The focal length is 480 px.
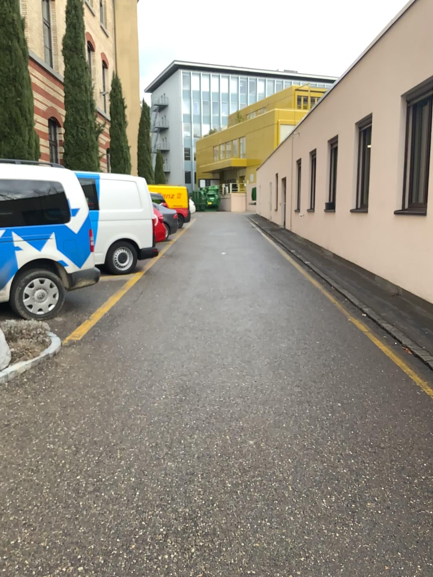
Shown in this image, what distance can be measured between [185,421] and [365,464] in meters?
1.19

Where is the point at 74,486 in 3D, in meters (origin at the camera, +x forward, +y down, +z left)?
(2.54, 1.08, 0.74)

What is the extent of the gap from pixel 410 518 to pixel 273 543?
0.72 meters

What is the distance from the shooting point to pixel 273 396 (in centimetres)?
369

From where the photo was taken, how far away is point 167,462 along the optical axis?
110 inches

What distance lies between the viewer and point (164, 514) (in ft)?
7.72

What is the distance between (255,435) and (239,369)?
1125 millimetres

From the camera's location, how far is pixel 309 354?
181 inches

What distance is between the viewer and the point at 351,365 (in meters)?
4.36

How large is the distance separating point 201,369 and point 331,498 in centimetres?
191

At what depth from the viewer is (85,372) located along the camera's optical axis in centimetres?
415

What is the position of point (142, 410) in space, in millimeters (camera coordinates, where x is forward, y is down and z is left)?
(3443, 916, 525)

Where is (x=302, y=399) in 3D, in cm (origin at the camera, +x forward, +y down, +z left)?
(366, 89, -66)

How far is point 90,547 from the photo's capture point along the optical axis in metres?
2.12

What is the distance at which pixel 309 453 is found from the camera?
292cm

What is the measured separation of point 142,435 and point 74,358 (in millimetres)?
1640

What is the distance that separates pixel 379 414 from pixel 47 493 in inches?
89.3

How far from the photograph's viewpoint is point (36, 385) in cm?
383
